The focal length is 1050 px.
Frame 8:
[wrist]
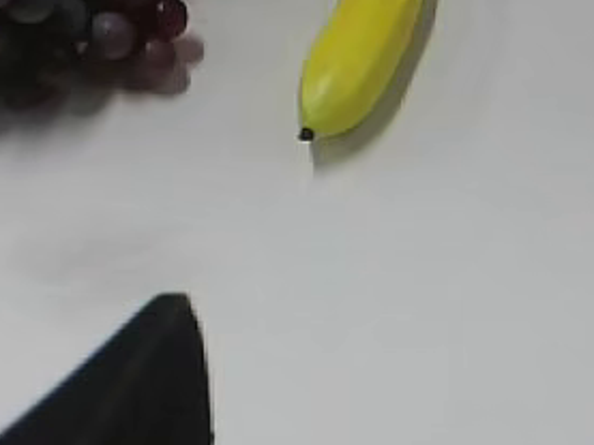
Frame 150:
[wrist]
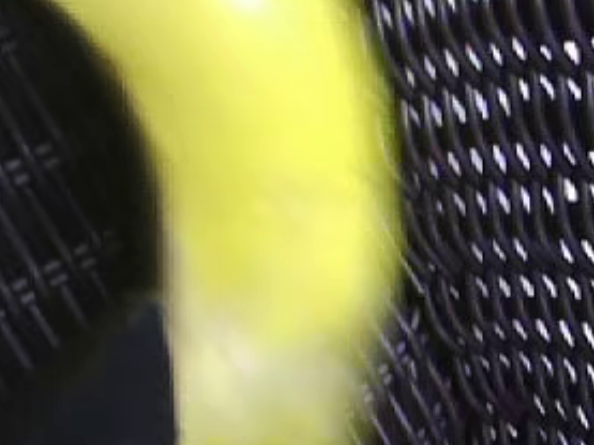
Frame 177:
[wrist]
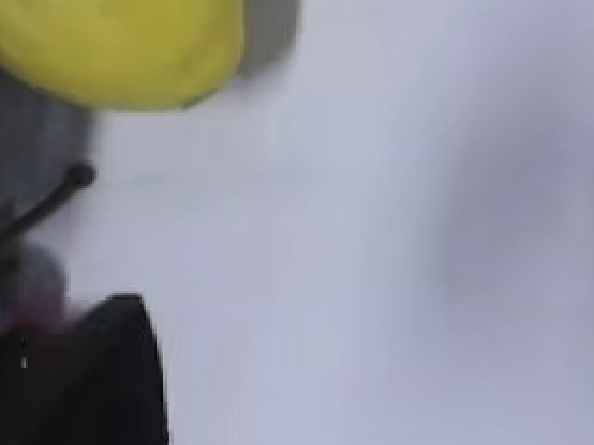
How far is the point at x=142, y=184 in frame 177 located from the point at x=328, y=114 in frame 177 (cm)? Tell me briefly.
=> They're about 5.2 centimeters apart.
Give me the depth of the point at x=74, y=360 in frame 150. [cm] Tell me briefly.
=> The depth is 10.6 centimeters.
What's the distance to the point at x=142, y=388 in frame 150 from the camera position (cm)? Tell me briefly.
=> It's 11.3 centimeters away.
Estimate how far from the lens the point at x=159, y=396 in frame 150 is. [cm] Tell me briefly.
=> It's about 12.0 centimeters away.
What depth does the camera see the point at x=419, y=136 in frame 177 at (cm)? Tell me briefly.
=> Maybe 26.7 centimeters.
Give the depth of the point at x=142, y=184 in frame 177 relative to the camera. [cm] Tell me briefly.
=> Somewhere near 27.9 centimeters.
